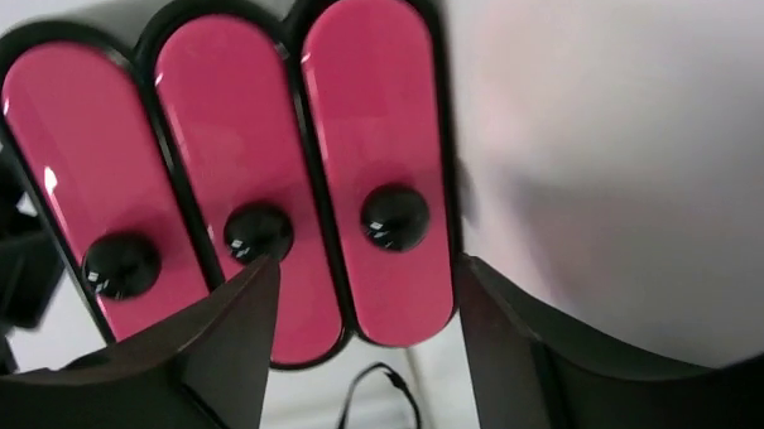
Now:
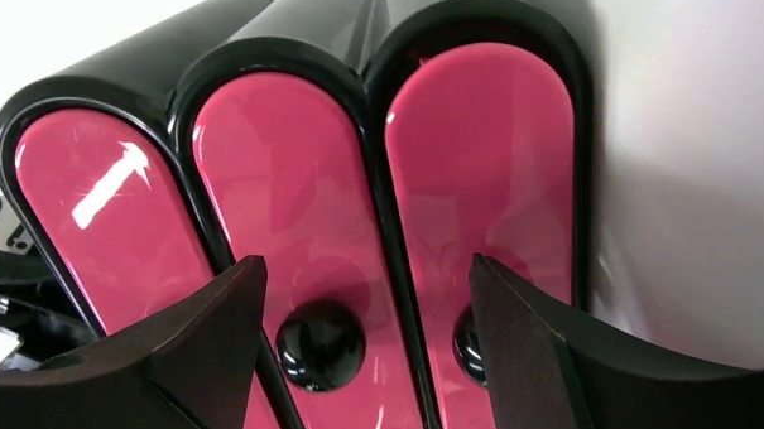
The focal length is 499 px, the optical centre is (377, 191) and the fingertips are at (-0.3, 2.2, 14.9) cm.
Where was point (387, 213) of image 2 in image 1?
[306, 129]
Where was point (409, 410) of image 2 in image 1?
[329, 301]
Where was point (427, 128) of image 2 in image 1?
[332, 56]
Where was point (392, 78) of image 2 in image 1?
[306, 20]
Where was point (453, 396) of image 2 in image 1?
[363, 279]
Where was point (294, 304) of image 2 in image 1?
[235, 205]
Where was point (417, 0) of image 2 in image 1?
out of view
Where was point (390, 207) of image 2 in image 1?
[308, 123]
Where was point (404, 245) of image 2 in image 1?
[320, 154]
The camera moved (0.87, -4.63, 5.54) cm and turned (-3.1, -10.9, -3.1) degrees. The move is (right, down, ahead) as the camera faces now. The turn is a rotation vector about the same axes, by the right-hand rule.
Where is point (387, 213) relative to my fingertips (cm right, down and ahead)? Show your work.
Match in image 1: (306, 129)
Lens distortion: small
Corrected for the turn = (306, 129) rotated by (3.1, 10.9, 3.1) degrees = (405, 101)
Parallax in y = 101 - 213 = -112 px
Pixels from centre = 101 - 191 = -90 px
Depth = (focal length * move down - pixels from centre * move ahead) / parallax = (499 * (-4.63) - (-90) * 5.54) / (-112) = (-2310.37 - (-498.6)) / (-112) = -1811.77 / (-112) = 16.2 cm
Right of the camera = (x - centre x) * depth / focal length = (387 - 377) * 16.2 / 499 = 0.3 cm
Down from the camera = (y - centre y) * depth / focal length = (213 - 191) * 16.2 / 499 = 0.7 cm
Offset = (right, down, depth) - fingertips = (0.3, 0.7, 16.2) - (-0.3, 2.2, 14.9) = (0.6, -1.5, 1.3) cm
Would the fingertips close on that exact spot? no
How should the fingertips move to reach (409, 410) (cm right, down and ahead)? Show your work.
Match in image 1: (329, 301)
Lens distortion: small
Corrected for the turn = (329, 301) rotated by (3.1, 10.9, 3.1) degrees = (419, 273)
Parallax in y = 273 - 410 = -137 px
Pixels from centre = 273 - 191 = 82 px
Depth = (focal length * move down - pixels from centre * move ahead) / parallax = (499 * (-4.63) - 82 * 5.54) / (-137) = (-2310.37 - 454.28) / (-137) = -2764.65 / (-137) = 20.2 cm
Right of the camera = (x - centre x) * depth / focal length = (409 - 377) * 20.2 / 499 = 1.3 cm
Down from the camera = (y - centre y) * depth / focal length = (410 - 191) * 20.2 / 499 = 8.9 cm
Offset = (right, down, depth) - fingertips = (1.3, 8.9, 20.2) - (-0.3, 2.2, 14.9) = (1.6, 6.7, 5.3) cm
Would the fingertips close on that exact spot? no
